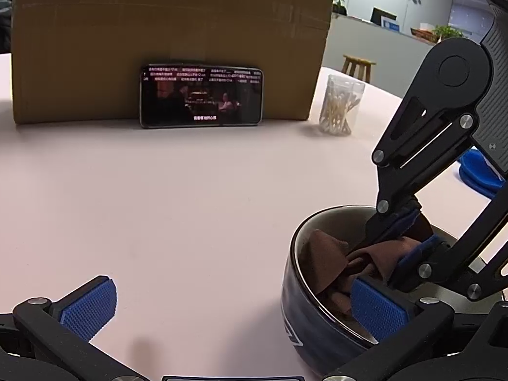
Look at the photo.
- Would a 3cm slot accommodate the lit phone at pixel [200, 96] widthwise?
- no
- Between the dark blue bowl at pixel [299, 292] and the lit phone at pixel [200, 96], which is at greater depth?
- the lit phone
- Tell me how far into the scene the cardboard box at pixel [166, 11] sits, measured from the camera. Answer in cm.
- 38.2cm
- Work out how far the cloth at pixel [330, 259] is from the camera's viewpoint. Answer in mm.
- 174mm
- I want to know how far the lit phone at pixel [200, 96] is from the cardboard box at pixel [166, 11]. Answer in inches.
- 4.5in
